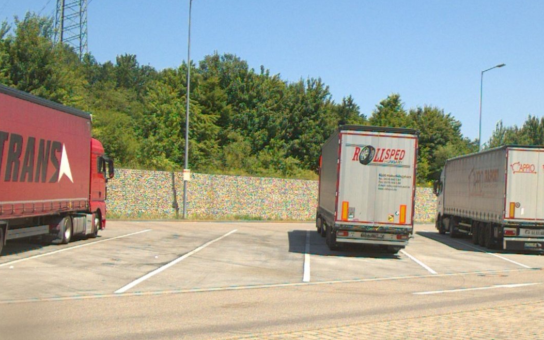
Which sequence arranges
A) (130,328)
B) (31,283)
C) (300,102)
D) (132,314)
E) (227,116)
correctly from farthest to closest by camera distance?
1. (300,102)
2. (227,116)
3. (31,283)
4. (132,314)
5. (130,328)

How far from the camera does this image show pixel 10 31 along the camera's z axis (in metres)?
45.7

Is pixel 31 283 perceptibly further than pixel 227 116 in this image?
No

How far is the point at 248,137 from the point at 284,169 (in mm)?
4101

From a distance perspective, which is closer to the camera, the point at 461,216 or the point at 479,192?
the point at 479,192

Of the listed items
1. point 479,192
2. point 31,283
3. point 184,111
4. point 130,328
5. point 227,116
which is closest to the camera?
point 130,328

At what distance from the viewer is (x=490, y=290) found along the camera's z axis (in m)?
16.7

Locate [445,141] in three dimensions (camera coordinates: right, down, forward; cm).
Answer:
(1488, -238, 7130)

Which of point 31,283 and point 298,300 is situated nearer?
point 298,300

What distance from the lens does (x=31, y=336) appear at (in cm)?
980

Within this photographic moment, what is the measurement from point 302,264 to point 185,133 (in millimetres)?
30951

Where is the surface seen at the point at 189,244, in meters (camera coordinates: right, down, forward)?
(-2.85, 2.46, 29.12)

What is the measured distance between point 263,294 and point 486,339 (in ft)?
22.6

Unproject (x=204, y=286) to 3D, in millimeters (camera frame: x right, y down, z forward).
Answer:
(-1371, 2266, 17134)

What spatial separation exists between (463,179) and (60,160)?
21527 millimetres

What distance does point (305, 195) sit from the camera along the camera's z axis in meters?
55.8

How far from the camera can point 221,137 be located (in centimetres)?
5627

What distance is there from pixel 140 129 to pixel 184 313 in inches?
1616

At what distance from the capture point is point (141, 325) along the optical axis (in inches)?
427

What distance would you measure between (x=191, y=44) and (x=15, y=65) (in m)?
9.65

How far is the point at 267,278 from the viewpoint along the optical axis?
19.2 meters

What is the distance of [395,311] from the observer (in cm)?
1273

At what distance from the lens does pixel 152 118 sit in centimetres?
5267
